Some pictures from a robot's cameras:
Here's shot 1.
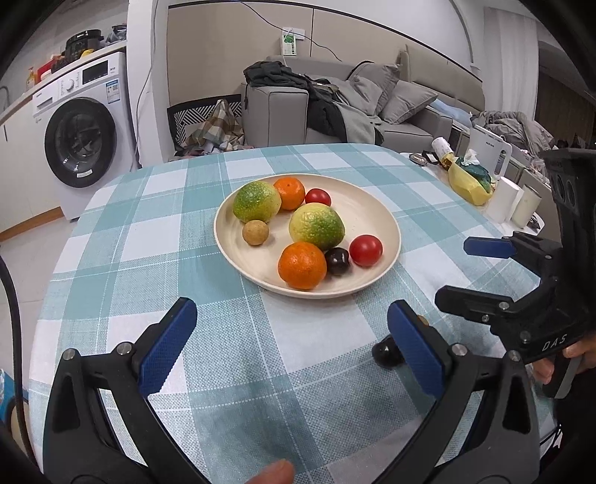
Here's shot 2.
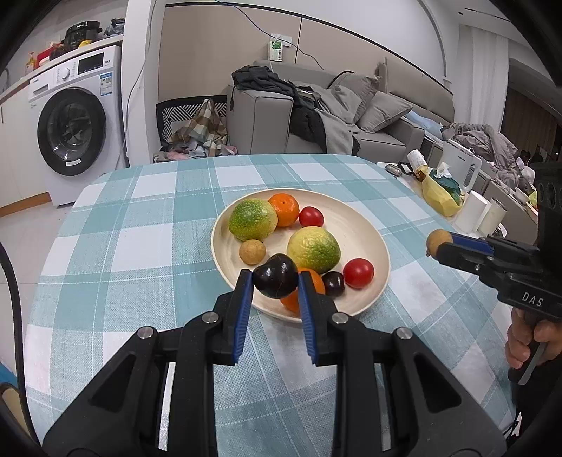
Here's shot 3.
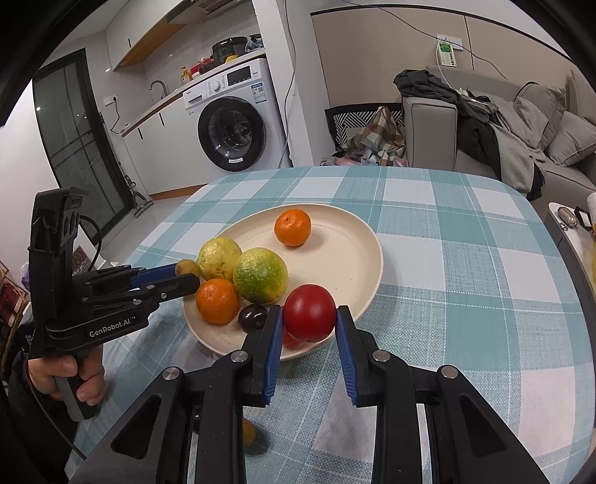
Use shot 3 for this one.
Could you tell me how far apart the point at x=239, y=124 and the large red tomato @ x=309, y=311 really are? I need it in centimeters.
160.0 centimetres

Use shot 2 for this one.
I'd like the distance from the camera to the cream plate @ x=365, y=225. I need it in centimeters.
26.5 centimetres

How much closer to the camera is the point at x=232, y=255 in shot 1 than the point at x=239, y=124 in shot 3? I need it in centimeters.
110.7 centimetres

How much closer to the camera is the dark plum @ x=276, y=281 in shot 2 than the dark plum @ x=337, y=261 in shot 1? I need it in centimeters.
8.5 centimetres

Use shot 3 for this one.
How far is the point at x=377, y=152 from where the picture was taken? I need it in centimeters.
127.3 centimetres

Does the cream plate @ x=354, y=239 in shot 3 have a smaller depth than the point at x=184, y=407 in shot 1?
no

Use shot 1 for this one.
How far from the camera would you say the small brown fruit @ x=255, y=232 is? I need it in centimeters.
22.1 centimetres

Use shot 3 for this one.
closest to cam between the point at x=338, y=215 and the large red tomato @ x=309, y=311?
the large red tomato @ x=309, y=311

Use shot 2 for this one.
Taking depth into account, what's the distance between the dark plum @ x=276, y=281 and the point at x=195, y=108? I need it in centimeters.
156.5 centimetres

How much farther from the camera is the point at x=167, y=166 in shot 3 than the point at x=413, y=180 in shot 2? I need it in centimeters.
83.5 centimetres

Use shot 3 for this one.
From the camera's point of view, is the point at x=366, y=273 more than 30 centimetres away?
no

